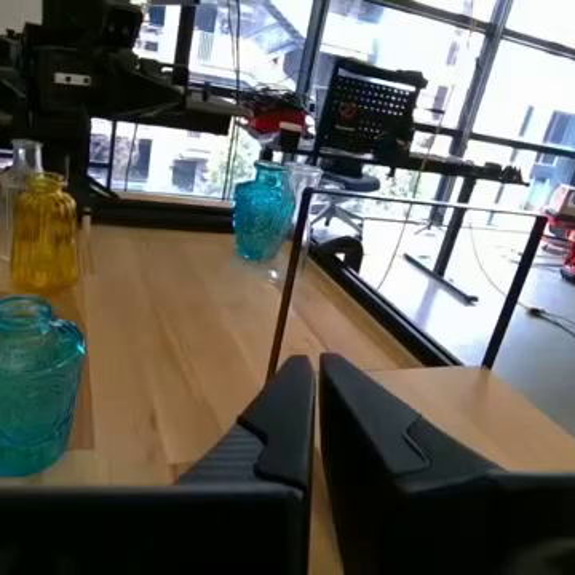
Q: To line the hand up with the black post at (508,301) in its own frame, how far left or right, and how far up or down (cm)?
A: right by 18.7 centimetres and down by 10.3 centimetres
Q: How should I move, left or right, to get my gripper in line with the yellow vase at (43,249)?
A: left
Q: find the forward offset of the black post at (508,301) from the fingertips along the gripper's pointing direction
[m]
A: 0.297 metres
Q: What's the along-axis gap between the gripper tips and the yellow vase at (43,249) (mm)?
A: 380 millimetres
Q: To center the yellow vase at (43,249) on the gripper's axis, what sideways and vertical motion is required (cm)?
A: left by 22.4 centimetres and down by 8.4 centimetres
